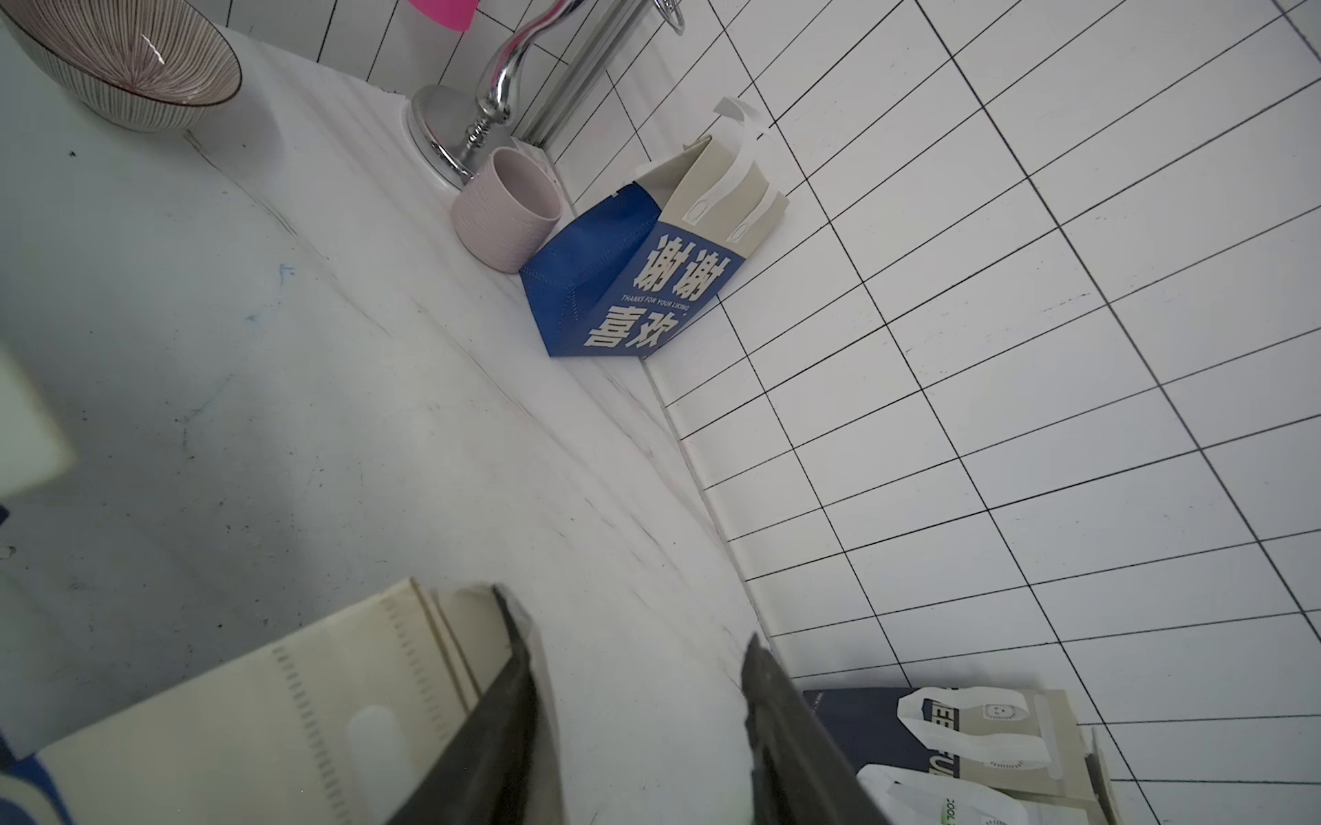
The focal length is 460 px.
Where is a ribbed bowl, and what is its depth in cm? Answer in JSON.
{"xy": [144, 58], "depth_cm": 34.0}
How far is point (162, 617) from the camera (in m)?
0.25
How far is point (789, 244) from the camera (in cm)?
57.2
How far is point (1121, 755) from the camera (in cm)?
46.1
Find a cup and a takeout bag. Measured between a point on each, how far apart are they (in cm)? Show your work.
Cup: pixel (506, 210), depth ≈ 48.8 cm
Takeout bag: pixel (649, 253), depth ≈ 46.9 cm
Gap across the image ≈ 15.8 cm
Depth gap = 48.8 − 46.9 = 1.9 cm
Straight-line distance = √(gap across the image² + depth gap²) = √(15.8² + 1.9²) = 15.9 cm
